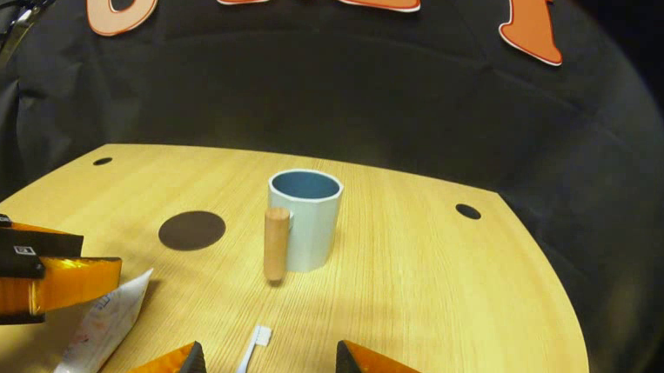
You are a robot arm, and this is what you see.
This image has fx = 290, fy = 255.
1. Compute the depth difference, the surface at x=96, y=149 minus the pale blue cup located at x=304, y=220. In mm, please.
392
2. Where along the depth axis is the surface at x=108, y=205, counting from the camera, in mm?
335
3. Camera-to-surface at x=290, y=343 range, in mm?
186
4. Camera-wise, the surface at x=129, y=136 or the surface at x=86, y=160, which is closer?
surface at x=86, y=160
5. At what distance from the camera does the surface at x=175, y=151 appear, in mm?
581
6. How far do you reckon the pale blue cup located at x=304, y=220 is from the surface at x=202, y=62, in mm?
498
